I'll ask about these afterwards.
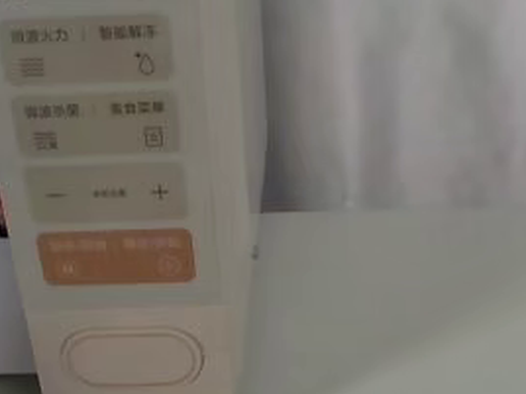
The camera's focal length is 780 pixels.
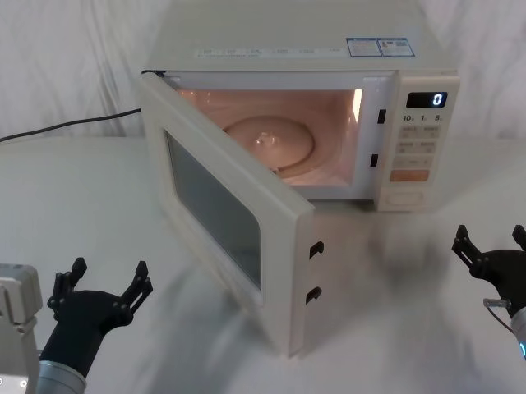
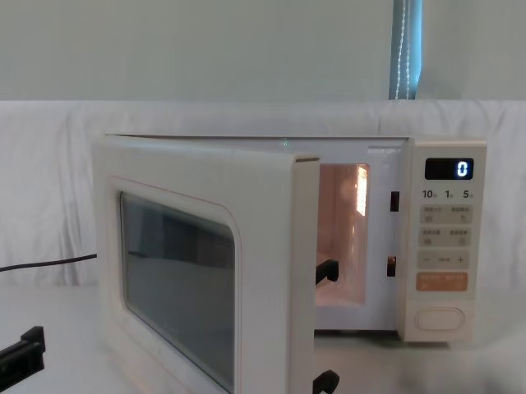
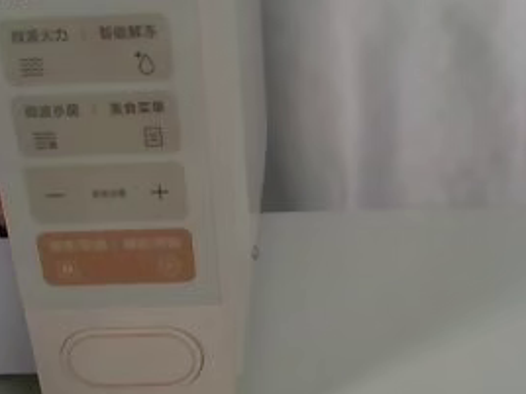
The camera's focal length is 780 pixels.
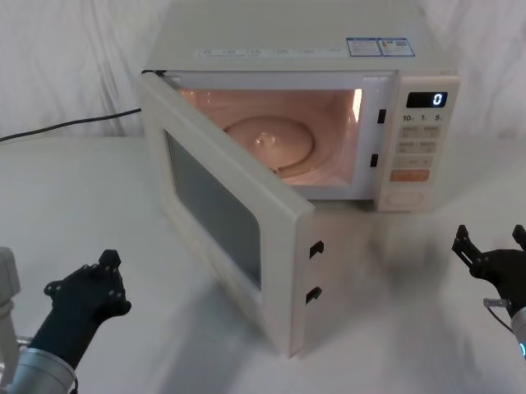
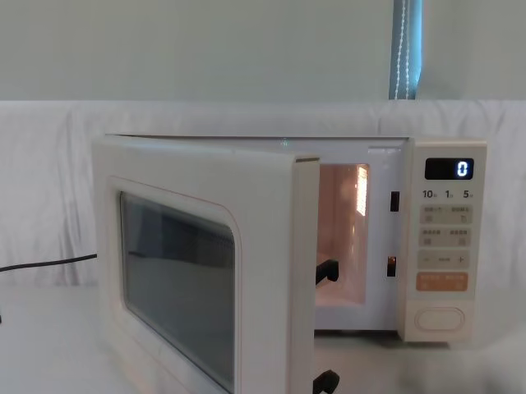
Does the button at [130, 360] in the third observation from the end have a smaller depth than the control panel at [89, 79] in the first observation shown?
nope
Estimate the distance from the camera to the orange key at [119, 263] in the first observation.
about 29.2cm
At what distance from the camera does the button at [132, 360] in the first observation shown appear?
about 31.0cm
